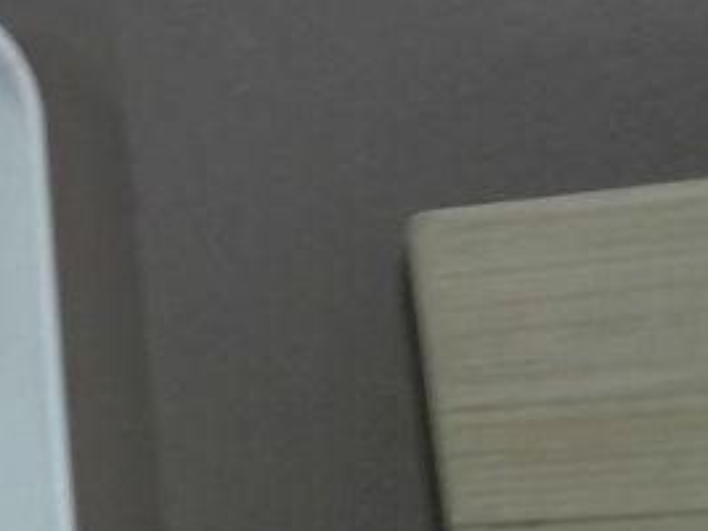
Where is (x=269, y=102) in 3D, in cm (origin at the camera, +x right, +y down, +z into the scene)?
(-1.9, -3.7, 27.6)

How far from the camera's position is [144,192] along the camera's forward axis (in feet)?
0.908

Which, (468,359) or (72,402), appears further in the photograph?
(72,402)

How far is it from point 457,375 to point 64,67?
0.376 feet

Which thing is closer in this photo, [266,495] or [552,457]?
[552,457]

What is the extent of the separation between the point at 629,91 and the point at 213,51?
0.091 meters

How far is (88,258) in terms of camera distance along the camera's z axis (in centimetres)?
27.7

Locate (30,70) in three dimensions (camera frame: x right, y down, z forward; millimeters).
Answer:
(-76, -46, 281)

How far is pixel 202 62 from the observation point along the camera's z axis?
278mm

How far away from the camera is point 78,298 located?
277 mm

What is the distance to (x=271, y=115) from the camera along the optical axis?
276 millimetres

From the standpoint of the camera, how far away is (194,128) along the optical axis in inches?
10.90

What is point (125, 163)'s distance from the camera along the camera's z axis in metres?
0.278

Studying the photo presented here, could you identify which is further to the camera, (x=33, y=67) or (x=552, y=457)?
(x=33, y=67)

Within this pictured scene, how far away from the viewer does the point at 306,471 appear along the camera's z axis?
0.270 metres

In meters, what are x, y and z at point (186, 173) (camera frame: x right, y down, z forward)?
(-0.038, -0.021, 0.276)

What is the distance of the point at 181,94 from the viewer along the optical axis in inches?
10.93

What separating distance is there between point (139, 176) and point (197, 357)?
0.043 metres

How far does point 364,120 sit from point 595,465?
3.42 inches

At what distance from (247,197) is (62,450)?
0.070 m
